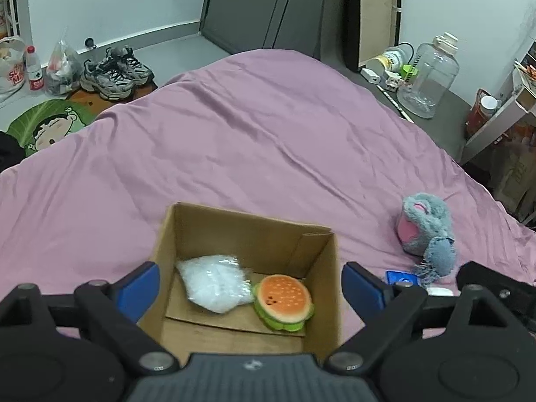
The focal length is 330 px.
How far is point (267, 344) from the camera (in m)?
0.30
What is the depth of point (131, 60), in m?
1.16
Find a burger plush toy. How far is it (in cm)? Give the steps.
Location: (284, 301)
Opposite edges: (253, 303), (313, 303)
Size in pixels = 313 - 253 = 60 px
Actual size: about 5.8 cm
Depth = focal length * actual size / size in pixels = 330 * 5.8 / 60 = 31.9 cm
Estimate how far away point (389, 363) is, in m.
0.06
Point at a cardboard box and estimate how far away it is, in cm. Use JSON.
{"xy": [323, 277], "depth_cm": 28.8}
